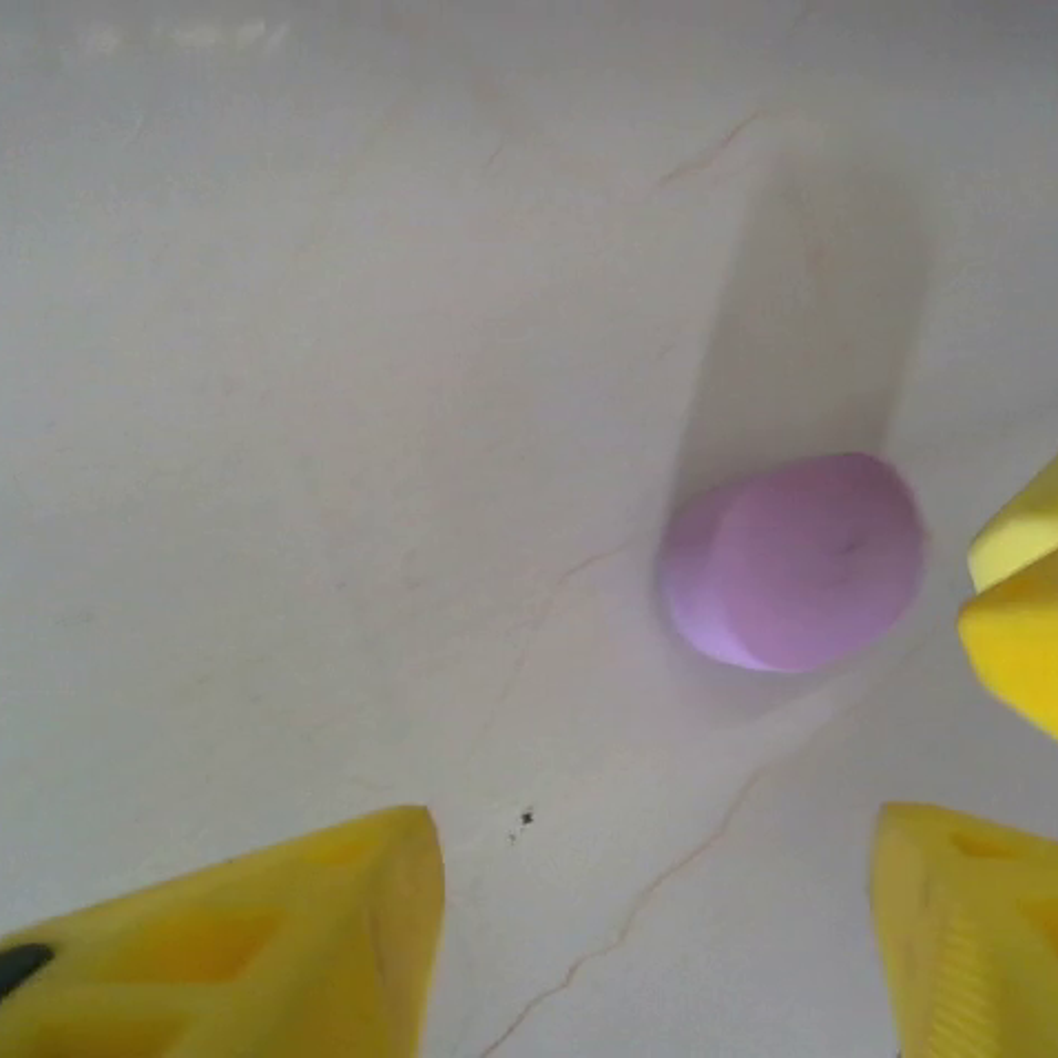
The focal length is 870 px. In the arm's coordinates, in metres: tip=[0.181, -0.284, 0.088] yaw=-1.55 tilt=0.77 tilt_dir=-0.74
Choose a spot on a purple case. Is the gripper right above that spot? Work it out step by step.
Purple case: at (795, 561)
Where the gripper would land: (424, 751)
Error right in the picture ≈ 0.070 m
Error up in the picture ≈ 0.034 m
Picture right, in the arm's axes = (cos(yaw), sin(yaw)) = (cos(-1.55), sin(-1.55)) = (0.021, -1.000)
Picture up, in the arm's axes = (-sin(yaw), cos(yaw)) = (1.000, 0.021)
Move = error right · picture right + error up · picture up = 0.070 · (0.021, -1.000) + 0.034 · (1.000, 0.021) = (0.035, -0.069) m
New position = tip + move = (0.181, -0.284) + (0.035, -0.069) = (0.216, -0.353) m
Distance to move = √(0.035² + (-0.069)²) = 0.077 m
Lined up (within 0.02 m)? 0.077 ≥ 0.02, so no
